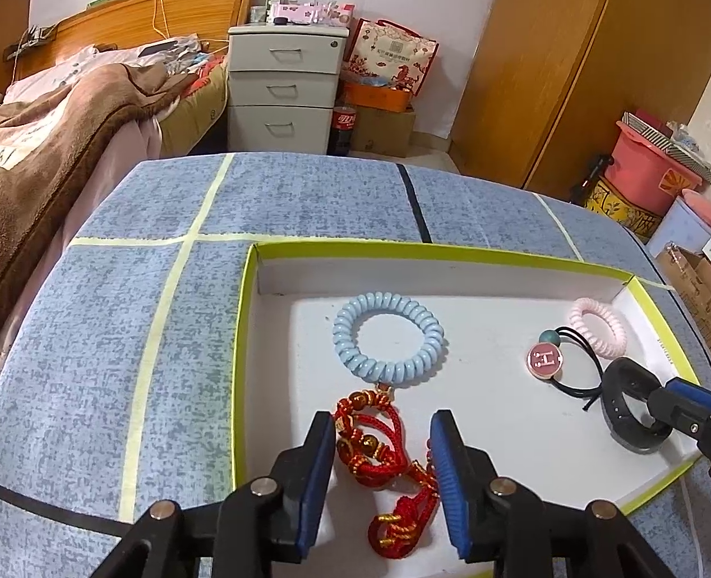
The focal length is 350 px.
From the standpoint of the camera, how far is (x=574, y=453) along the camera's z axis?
133 millimetres

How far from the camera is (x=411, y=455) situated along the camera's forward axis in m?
0.128

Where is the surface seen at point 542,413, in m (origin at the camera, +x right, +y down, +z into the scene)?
(0.095, 0.062, 0.148)

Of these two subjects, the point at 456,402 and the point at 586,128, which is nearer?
the point at 456,402

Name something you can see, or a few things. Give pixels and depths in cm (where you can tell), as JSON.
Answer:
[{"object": "tray", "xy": [244, 395], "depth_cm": 11.6}, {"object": "blue coil band", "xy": [389, 337]}, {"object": "red cord bracelet", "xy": [387, 462]}]

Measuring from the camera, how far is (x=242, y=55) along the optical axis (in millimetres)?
916

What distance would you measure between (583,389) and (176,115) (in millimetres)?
1000

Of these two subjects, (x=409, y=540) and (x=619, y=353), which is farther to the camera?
(x=619, y=353)

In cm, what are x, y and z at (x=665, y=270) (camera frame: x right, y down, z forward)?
(65.5, -6.7, 51.4)

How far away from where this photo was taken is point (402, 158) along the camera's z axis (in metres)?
1.518

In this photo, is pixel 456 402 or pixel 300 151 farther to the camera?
pixel 300 151

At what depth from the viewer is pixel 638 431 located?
0.126 meters

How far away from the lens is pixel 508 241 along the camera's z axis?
0.824ft

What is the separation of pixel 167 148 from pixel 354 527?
0.894 meters

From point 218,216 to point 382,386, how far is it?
0.516ft

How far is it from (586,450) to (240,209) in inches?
10.26

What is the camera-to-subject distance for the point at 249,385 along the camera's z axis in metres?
0.128

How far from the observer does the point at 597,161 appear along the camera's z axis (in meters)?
0.839
